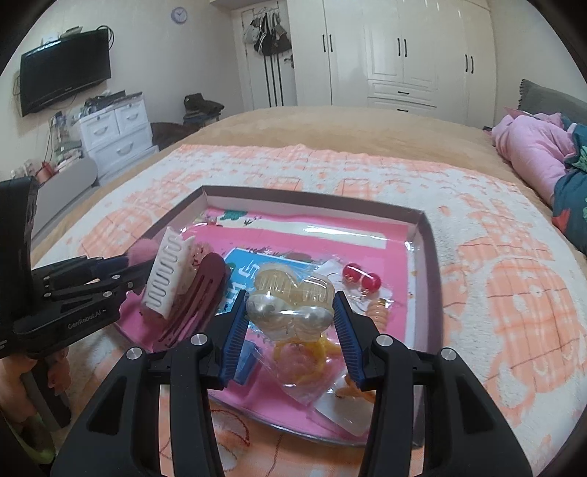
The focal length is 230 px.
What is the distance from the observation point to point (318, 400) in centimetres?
11.9

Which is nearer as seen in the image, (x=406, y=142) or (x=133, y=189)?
(x=133, y=189)

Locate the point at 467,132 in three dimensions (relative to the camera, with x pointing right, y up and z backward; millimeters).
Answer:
(1008, 623, -877)

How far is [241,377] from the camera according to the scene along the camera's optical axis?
0.12 m

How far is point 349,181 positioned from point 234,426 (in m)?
0.35

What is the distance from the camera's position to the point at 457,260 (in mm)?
198

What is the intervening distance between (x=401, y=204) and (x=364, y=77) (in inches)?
93.40

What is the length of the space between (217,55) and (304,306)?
3222 millimetres

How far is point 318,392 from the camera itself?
0.403 ft

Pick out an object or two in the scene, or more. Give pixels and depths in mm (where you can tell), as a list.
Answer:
- white dresser [113,128]: 972 mm
- wall television [64,86]
- shallow brown-walled box [427,235]: 196 mm
- maroon clip [198,293]: 181 mm

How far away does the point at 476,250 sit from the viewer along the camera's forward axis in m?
0.21

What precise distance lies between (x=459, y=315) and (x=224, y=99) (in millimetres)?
3181

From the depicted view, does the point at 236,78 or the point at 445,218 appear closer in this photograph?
the point at 445,218

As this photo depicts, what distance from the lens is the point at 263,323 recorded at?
101 millimetres

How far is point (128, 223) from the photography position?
320 mm

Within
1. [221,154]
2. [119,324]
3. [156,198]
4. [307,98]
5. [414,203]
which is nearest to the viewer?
[119,324]

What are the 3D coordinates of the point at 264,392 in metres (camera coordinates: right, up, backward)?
(-0.019, -0.105, -0.131)

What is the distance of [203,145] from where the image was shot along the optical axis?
2.123ft
